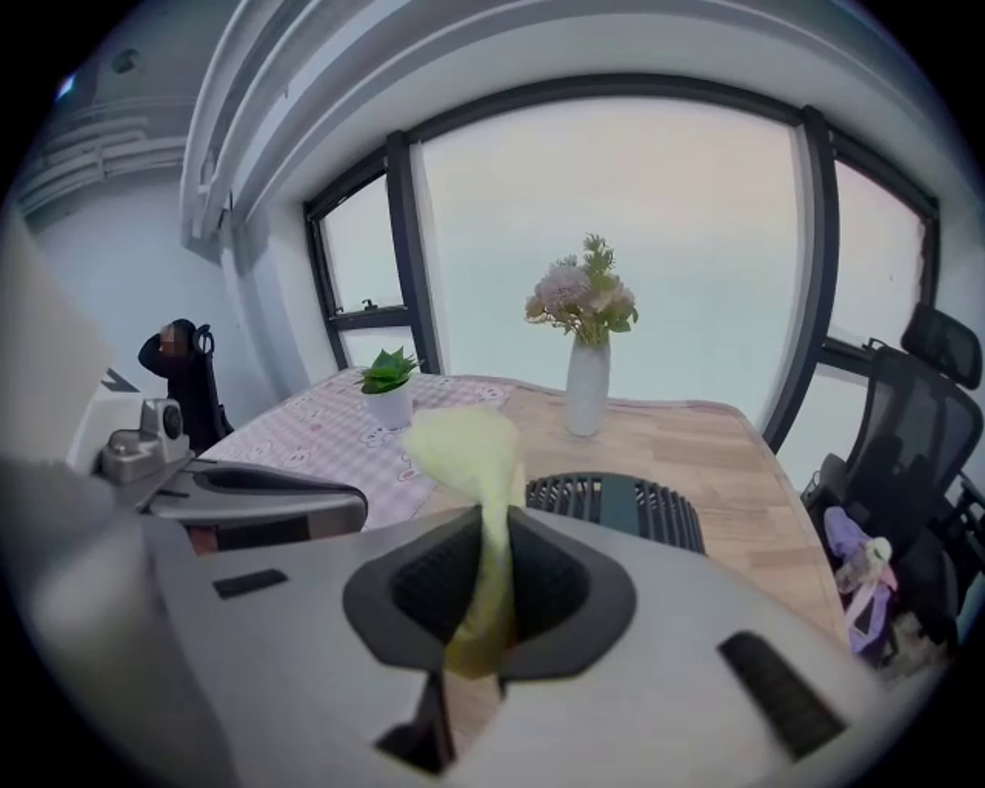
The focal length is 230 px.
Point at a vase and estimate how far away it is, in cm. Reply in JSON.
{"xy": [587, 394], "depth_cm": 37.4}
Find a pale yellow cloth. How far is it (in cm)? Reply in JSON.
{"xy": [467, 447], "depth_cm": 11.8}
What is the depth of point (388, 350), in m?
1.359
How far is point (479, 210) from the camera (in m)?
0.815
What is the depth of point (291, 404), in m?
0.663
